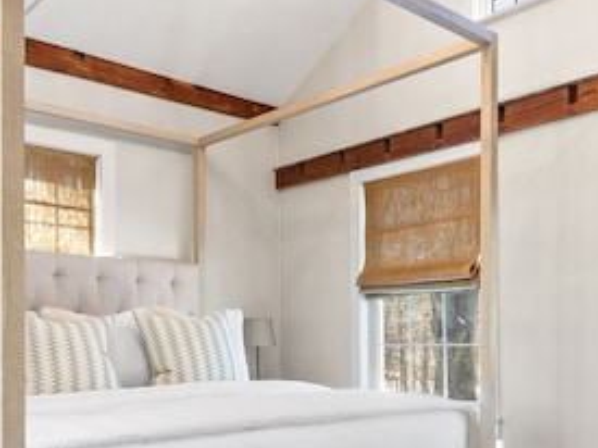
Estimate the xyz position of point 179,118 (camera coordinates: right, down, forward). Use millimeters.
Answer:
(-728, -632, 4613)

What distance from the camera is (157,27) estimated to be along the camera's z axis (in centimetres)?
426

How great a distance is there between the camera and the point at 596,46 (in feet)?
10.9

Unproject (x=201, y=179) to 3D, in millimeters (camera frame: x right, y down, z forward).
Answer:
(-587, -257, 4500)

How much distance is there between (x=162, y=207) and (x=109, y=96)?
0.68 m

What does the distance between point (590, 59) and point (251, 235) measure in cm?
236

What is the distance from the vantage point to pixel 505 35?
3.70 metres

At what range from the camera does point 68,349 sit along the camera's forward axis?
3052 mm

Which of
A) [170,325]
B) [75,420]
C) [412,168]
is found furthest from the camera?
[412,168]

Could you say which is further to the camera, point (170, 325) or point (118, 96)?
point (118, 96)

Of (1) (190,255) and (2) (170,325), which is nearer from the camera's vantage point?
(2) (170,325)

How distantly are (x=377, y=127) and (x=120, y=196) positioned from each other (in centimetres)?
154

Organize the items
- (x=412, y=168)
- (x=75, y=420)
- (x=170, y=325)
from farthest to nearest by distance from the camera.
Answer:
(x=412, y=168) → (x=170, y=325) → (x=75, y=420)

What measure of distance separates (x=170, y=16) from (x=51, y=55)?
26.8 inches

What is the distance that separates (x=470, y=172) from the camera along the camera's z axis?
384 centimetres

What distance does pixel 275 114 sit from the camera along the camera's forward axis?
399 centimetres

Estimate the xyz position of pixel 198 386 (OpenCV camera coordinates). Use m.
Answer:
(-0.43, 0.70, 3.07)

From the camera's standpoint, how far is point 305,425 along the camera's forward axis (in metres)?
2.26

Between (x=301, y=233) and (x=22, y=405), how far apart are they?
3323 millimetres

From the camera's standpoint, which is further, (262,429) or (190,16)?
(190,16)

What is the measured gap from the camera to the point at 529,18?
3.61 m

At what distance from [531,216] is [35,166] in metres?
2.59

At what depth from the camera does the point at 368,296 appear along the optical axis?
4354 millimetres
